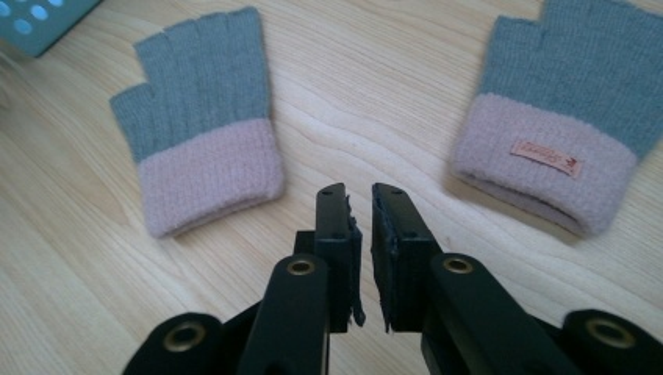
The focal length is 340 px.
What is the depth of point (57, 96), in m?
0.245
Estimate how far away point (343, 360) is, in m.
0.164
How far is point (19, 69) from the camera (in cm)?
25.9
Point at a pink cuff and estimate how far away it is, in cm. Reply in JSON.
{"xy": [215, 175], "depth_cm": 18.8}
